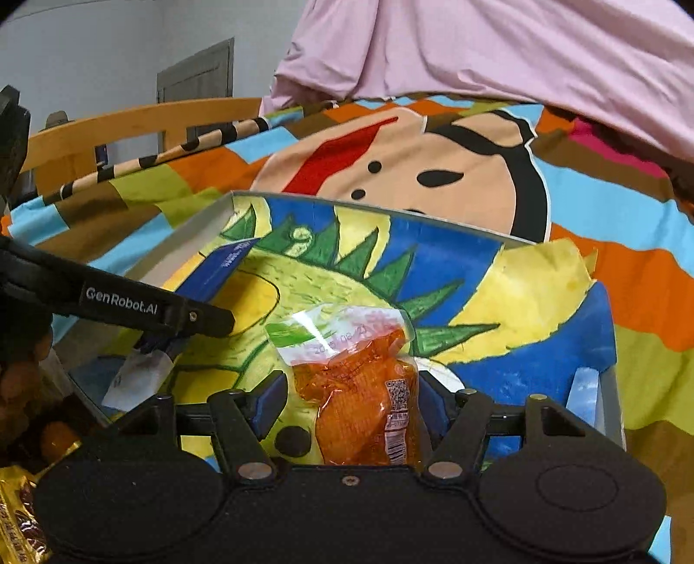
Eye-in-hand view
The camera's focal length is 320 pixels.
Input: Could you check if the wooden rail @ (129,122) is closer to the camera than 20 centimeters? Return a boolean.
Output: false
Input: Which sits further from the lens, the blue packet @ (216,269) or the orange snack packet @ (360,404)?
Output: It would be the blue packet.
Input: Tell me the distance from the viewpoint to point (274,110). [centimetres]
Output: Somewhere near 61.1 centimeters.
